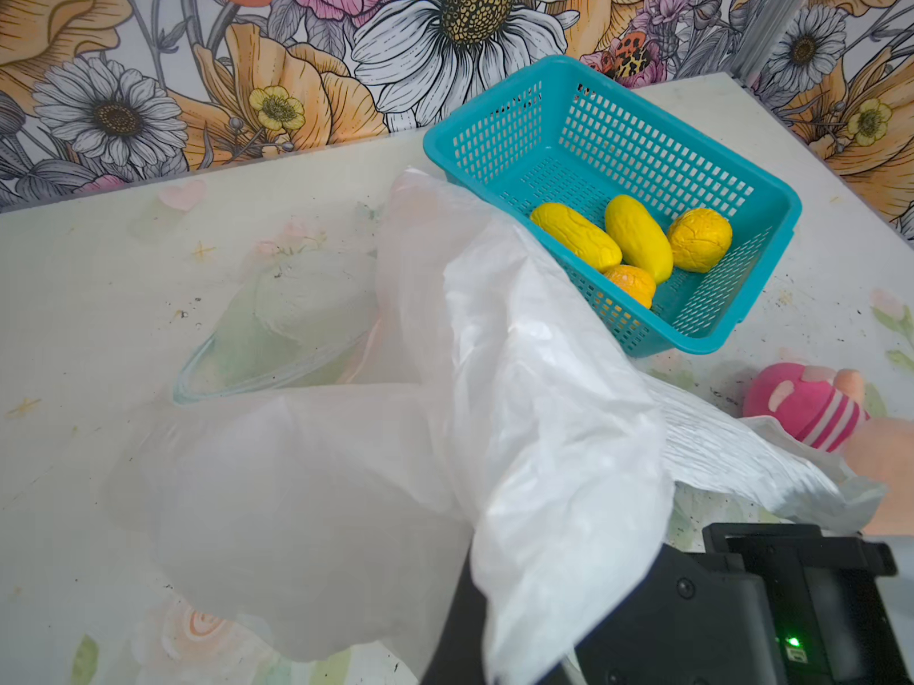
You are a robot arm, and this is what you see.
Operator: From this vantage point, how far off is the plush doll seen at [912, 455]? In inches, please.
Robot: about 13 inches
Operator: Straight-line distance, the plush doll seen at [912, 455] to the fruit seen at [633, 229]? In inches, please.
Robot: about 12 inches
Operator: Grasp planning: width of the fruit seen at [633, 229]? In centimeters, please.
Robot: about 5 centimeters
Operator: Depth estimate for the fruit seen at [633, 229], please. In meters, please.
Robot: about 0.46 meters
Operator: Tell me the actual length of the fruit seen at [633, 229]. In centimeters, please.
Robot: about 12 centimeters
